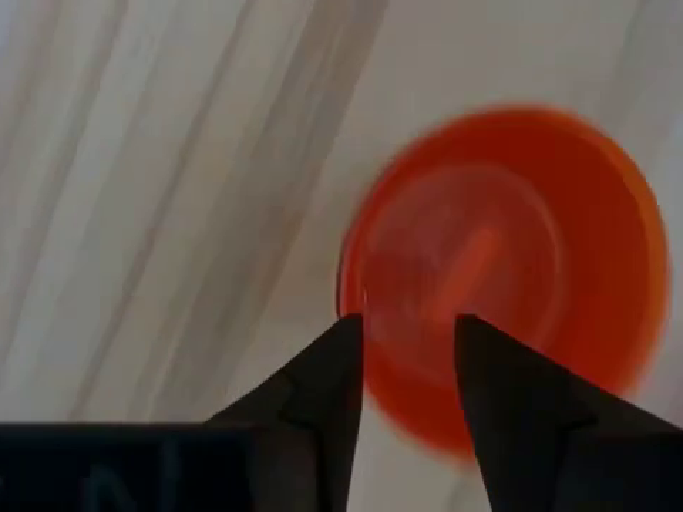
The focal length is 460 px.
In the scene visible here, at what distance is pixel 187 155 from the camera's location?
0.598ft

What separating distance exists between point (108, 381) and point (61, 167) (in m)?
0.082

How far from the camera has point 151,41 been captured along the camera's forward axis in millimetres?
178

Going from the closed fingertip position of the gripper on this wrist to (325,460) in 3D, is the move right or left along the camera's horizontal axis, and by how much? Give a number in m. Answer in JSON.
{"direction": "left", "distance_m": 0.021}

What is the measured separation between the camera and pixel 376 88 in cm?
19.3

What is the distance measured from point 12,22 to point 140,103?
48mm

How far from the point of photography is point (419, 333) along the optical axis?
0.606 ft

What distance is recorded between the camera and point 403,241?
0.185m

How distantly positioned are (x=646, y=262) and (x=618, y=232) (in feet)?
0.046

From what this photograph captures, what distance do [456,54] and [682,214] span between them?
14.3 centimetres

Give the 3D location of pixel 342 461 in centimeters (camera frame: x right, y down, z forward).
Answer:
(0.0, 3.4, 7.5)

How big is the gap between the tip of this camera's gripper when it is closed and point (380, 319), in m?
0.077

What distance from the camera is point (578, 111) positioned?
0.684 feet

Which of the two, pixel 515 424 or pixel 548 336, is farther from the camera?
pixel 548 336

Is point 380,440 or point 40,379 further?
point 380,440

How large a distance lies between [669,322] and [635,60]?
13.3cm

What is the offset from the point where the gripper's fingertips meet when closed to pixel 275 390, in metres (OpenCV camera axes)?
(-0.028, 0.000, -0.039)

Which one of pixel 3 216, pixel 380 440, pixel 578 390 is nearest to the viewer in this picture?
pixel 578 390

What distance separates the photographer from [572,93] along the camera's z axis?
0.680 feet

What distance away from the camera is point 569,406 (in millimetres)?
61

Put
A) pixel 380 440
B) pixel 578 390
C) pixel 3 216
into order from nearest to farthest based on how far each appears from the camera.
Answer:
pixel 578 390, pixel 3 216, pixel 380 440

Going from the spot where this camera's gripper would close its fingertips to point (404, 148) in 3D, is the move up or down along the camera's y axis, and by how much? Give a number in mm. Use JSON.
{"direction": "up", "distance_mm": 66}

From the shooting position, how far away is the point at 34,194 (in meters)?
0.174

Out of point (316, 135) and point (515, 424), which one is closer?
point (515, 424)

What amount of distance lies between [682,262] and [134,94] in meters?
0.265

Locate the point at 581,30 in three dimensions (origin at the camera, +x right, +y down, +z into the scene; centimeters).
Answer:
(11.2, -10.5, 20.7)

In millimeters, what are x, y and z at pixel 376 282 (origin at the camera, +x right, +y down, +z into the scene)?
(14, 11, 185)
